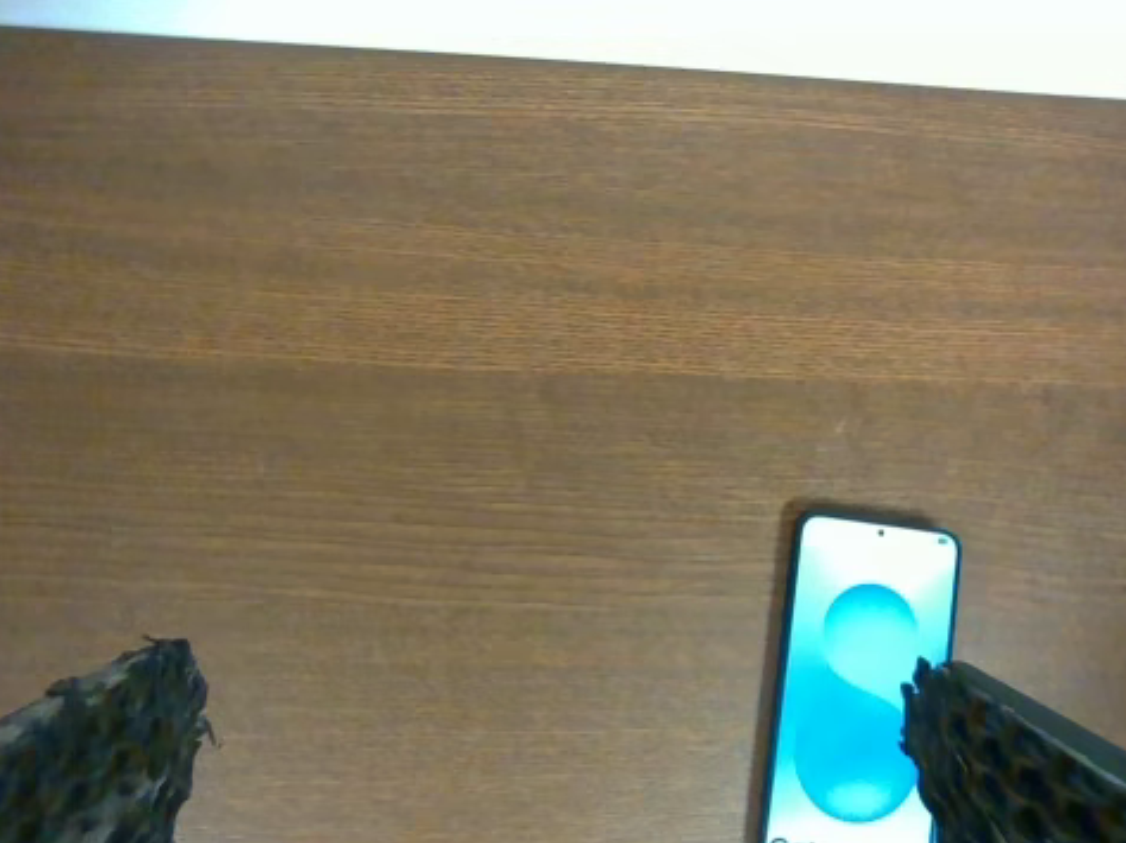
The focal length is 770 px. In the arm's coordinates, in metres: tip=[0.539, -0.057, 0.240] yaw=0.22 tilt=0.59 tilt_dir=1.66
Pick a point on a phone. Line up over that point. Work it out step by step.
Phone: pixel (870, 604)
Going straight down, the gripper lands at: (517, 573)
Error right in the image: about 0.158 m
Error up in the image: about -0.014 m
Image right, in the arm's axes = (cos(yaw), sin(yaw)) = (cos(0.22), sin(0.22)) = (0.976, 0.218)
Image up, in the arm's axes = (-sin(yaw), cos(yaw)) = (-0.218, 0.976)
Move = error right * image right + error up * image up = 0.158 * (0.976, 0.218) + (-0.014) * (-0.218, 0.976) = (0.157, 0.021) m
Target = tip + move = (0.539, -0.057) + (0.157, 0.021) = (0.696, -0.036) m
Length of the move = sqrt(0.157^2 + 0.021^2) = 0.158 m
Already lined up (within 0.02 m)? 0.158 >= 0.02, so no
